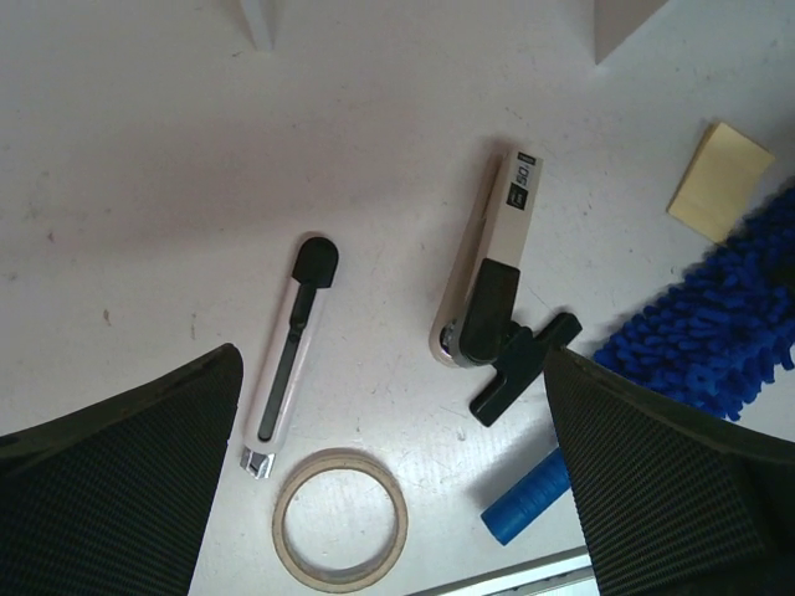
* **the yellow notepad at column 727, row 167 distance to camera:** 36.2 cm
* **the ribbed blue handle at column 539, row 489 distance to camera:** 32.1 cm
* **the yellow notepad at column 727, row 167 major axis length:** 7.5 cm
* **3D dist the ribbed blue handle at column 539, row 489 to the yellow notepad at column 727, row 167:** 27.5 cm
